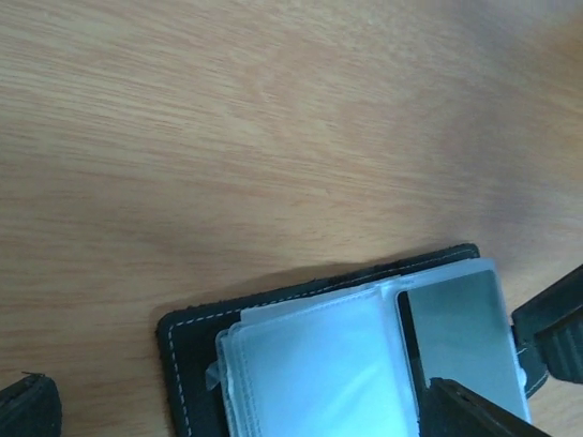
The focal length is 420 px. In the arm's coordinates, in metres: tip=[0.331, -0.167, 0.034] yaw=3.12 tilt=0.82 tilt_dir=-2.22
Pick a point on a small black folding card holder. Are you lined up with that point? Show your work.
Small black folding card holder: pixel (187, 332)
Where the gripper would land if lowered vertically: (196, 390)
Gap right in the image ≈ -0.003 m
Gap up in the image ≈ 0.016 m
Image right, in the arm's axes = (cos(yaw), sin(yaw)) = (cos(3.12), sin(3.12)) = (-1.000, 0.022)
Image up, in the arm's axes = (-sin(yaw), cos(yaw)) = (-0.022, -1.000)
Move = gap right × image right + gap up × image up = -0.003 × (-1.000, 0.022) + 0.016 × (-0.022, -1.000) = (0.003, -0.016) m
New position = tip + move = (0.331, -0.167) + (0.003, -0.016) = (0.334, -0.183) m
Distance to move = √(0.003² + (-0.016)²) = 0.016 m
Lined up (within 0.02 m)? 0.016 < 0.02, so yes
